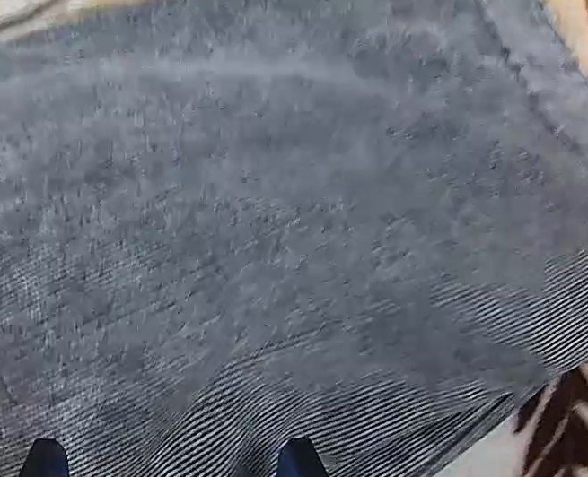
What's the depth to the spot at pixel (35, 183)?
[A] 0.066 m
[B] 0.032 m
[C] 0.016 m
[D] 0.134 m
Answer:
D
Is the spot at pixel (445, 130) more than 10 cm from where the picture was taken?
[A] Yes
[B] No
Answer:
A
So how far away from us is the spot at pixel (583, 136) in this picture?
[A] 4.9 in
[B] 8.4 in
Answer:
B
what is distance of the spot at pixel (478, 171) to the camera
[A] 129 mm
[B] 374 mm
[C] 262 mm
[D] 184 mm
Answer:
D
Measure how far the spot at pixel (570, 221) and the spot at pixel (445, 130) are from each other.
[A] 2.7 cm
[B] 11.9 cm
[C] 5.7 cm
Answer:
C
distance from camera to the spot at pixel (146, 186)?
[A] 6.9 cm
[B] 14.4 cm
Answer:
B
